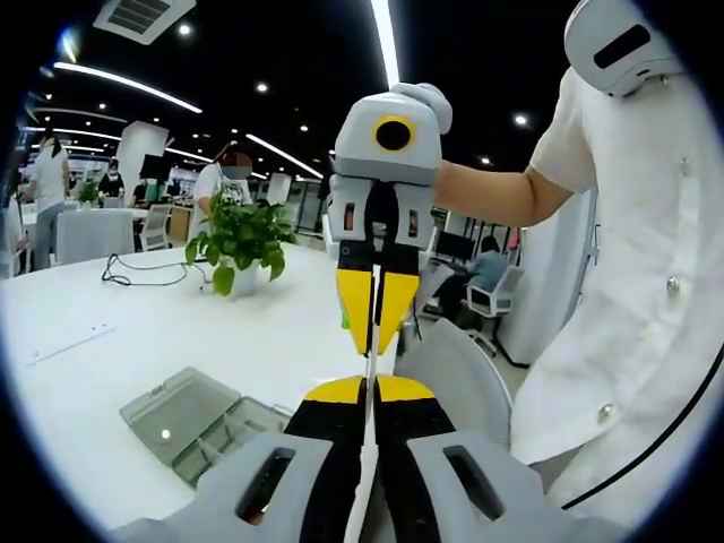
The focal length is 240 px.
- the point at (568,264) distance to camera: 1.66m
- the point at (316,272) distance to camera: 1.20m
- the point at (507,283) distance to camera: 2.15m
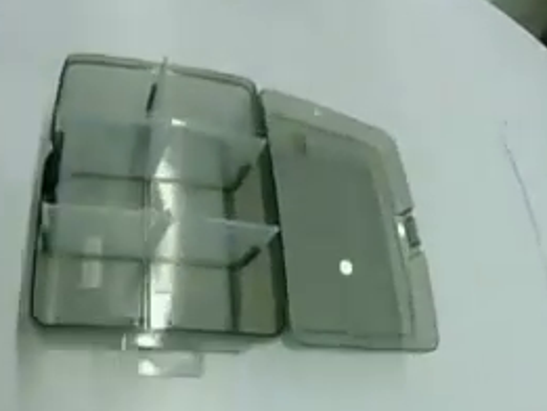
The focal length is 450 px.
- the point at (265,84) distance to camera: 0.35m
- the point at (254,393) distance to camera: 0.22m
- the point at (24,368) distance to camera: 0.18m
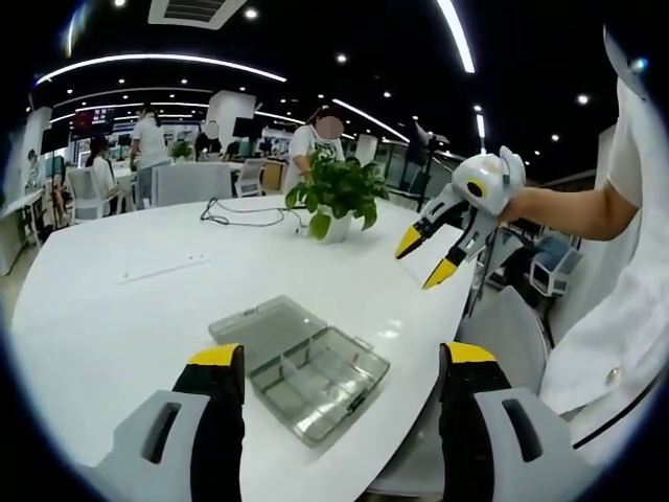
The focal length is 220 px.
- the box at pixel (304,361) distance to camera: 0.30m
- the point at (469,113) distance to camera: 3.16m
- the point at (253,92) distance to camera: 4.08m
